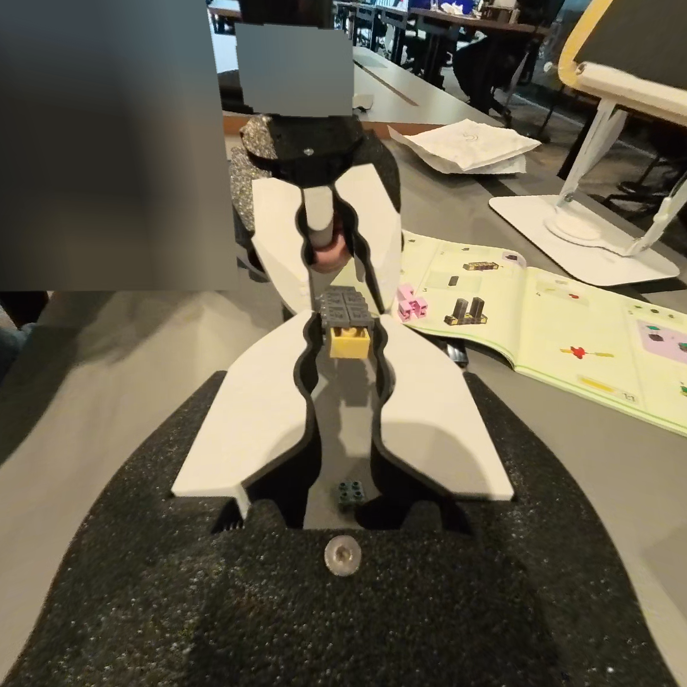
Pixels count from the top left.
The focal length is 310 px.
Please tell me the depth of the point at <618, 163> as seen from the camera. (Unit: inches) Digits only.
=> 111.8
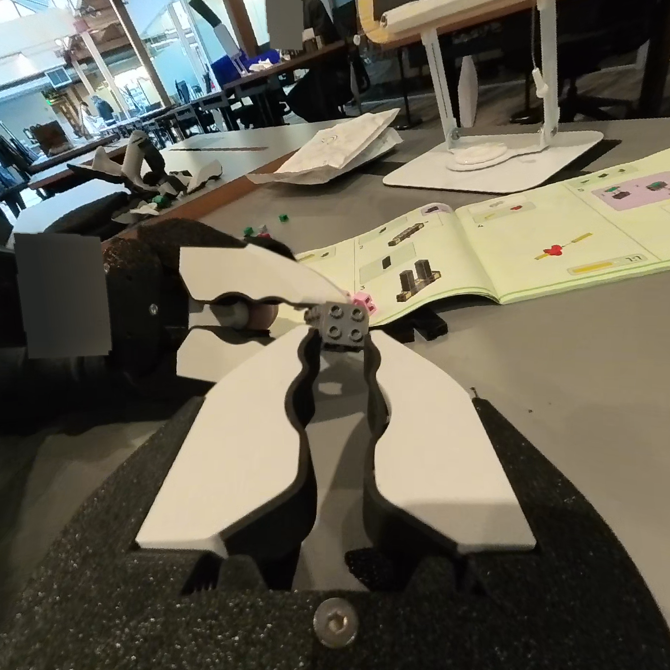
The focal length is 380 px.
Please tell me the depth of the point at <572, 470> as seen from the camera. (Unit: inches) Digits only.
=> 6.4
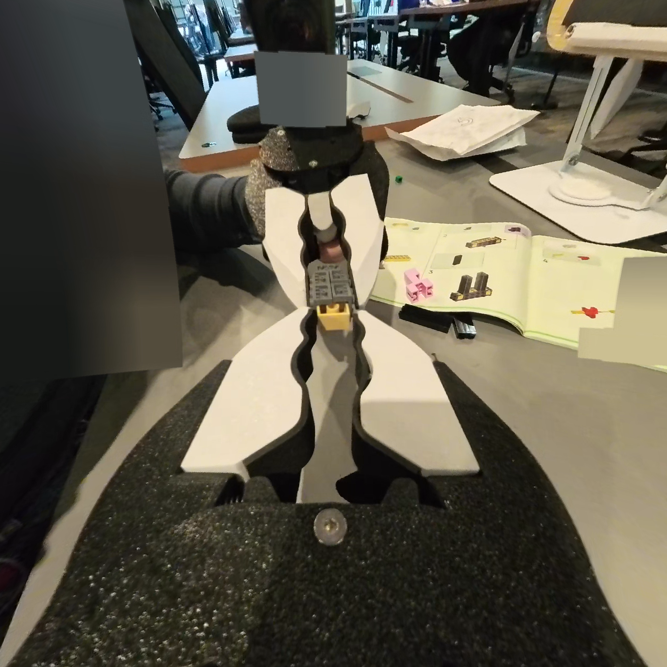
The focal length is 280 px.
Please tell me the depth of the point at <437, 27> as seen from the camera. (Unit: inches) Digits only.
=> 97.0
